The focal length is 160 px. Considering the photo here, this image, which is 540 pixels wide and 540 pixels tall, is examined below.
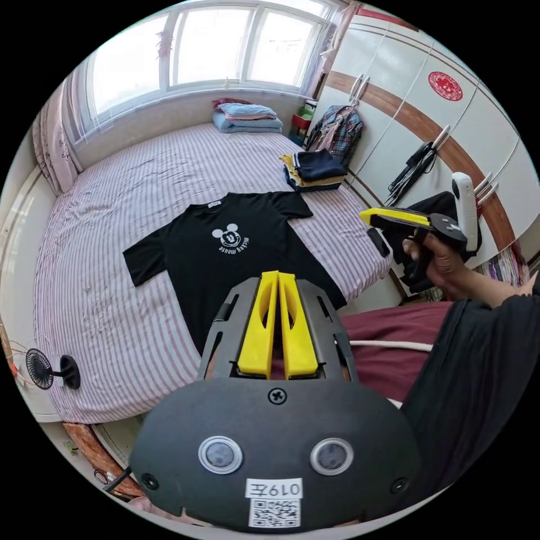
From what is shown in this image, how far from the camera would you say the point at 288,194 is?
2.512 ft

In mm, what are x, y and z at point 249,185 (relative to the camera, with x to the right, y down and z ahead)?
(-119, -455, 752)

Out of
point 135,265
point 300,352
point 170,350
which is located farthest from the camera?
point 135,265

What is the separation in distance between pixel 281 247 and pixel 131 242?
2.184ft

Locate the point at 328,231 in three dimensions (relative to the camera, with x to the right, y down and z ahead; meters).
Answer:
(0.267, -0.199, 0.716)

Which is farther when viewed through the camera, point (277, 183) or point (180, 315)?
point (277, 183)

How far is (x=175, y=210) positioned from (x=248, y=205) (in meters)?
0.348

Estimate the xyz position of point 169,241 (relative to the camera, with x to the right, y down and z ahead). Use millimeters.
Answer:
(-418, -130, 558)

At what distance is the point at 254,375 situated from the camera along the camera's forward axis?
0.061m

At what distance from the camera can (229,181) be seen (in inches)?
29.04

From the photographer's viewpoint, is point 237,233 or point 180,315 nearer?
point 180,315

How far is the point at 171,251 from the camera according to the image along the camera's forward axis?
544 millimetres

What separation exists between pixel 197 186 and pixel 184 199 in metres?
0.104

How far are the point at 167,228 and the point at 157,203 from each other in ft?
0.630

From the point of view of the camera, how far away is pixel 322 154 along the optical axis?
765mm

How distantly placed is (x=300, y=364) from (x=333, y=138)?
169.5 centimetres

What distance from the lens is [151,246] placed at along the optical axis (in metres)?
0.535

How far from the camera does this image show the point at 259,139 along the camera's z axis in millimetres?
967

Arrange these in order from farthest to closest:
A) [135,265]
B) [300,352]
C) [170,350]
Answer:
1. [135,265]
2. [170,350]
3. [300,352]

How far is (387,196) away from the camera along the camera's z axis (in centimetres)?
109.6

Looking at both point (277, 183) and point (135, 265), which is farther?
point (277, 183)

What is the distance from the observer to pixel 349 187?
1388 mm
